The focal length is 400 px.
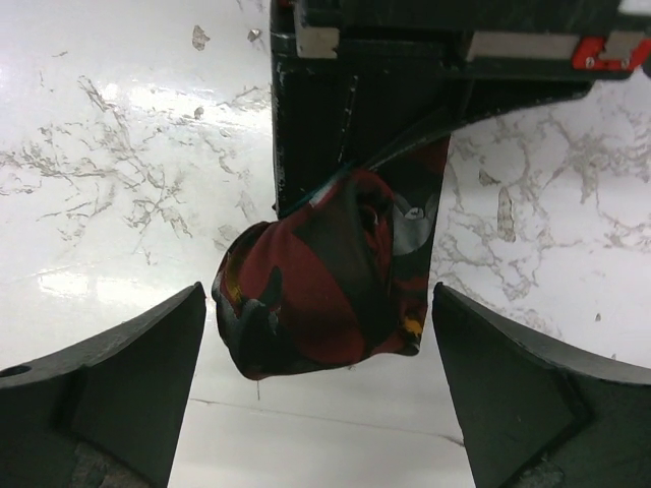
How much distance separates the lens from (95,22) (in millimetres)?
180

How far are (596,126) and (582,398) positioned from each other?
18.1 centimetres

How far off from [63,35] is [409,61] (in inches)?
6.50

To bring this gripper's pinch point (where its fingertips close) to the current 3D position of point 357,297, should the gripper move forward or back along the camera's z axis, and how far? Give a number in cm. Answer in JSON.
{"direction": "back", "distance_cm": 2.2}

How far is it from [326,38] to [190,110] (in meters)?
0.11

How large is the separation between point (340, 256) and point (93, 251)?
0.13m

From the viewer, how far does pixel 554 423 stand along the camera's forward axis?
7.3 cm

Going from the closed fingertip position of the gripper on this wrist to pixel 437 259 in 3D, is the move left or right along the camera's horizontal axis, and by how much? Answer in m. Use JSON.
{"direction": "right", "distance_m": 0.058}

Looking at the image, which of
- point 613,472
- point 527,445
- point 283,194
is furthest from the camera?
point 283,194

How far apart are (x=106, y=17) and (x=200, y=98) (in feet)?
0.18

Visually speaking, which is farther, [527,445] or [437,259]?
[437,259]

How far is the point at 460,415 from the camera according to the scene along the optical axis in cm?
12.3

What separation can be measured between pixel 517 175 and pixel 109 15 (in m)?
0.21

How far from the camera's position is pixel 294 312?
0.423ft

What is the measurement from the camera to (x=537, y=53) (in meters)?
0.10

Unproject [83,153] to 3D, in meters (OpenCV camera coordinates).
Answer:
(-0.111, -0.042, 0.182)

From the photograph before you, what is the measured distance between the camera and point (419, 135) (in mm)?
141

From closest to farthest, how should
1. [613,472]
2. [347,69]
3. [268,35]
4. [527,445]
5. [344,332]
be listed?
[613,472] < [527,445] < [347,69] < [344,332] < [268,35]

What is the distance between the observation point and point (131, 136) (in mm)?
183

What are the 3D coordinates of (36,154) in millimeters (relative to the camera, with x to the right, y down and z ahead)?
(-132, -42, 181)

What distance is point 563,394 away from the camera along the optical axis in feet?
0.23

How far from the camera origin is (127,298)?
186 mm

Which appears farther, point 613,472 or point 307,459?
point 307,459

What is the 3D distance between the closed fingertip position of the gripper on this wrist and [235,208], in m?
0.07

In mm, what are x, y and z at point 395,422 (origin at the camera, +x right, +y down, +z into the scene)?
(35, 88, 196)

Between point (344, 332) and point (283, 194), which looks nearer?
point (344, 332)

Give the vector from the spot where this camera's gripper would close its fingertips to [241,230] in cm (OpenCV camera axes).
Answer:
(-3.7, -2.8, 3.9)
